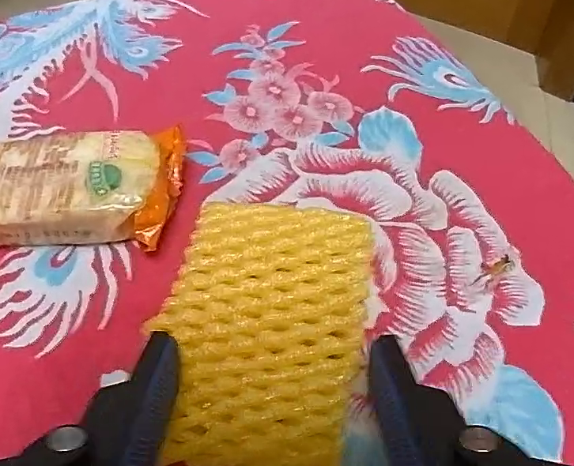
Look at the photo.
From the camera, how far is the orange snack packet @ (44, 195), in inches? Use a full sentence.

The camera is separated from the orange snack packet @ (44, 195) by 5.6 inches.

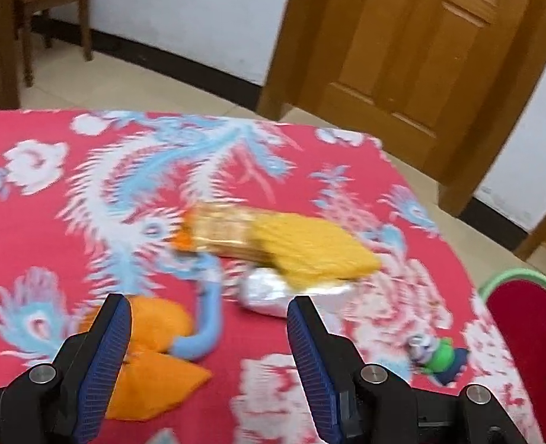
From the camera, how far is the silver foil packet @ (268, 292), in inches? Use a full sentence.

The camera is separated from the silver foil packet @ (268, 292) by 8.3 inches.

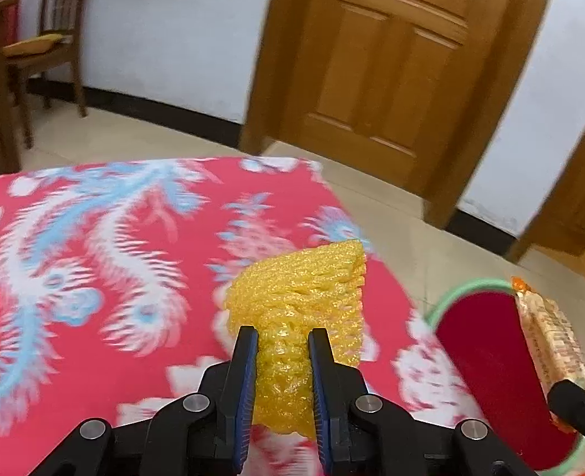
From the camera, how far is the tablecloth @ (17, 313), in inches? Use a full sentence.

The camera is separated from the tablecloth @ (17, 313) by 7.2 inches.

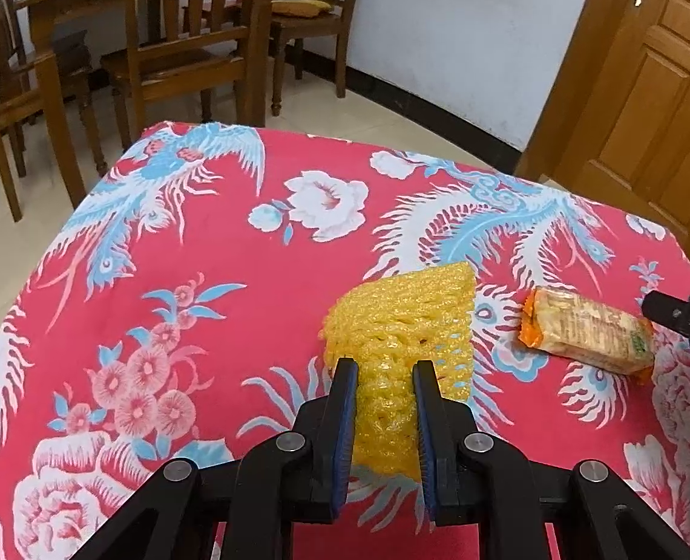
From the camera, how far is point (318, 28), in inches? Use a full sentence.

The camera is separated from point (318, 28) by 51.5 inches.

